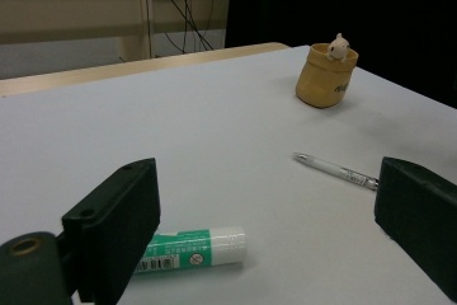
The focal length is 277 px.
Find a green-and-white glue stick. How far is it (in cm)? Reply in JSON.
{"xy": [193, 249], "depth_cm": 18.8}
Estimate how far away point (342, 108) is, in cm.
43.8
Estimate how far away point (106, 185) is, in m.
0.07
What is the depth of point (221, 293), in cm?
18.9
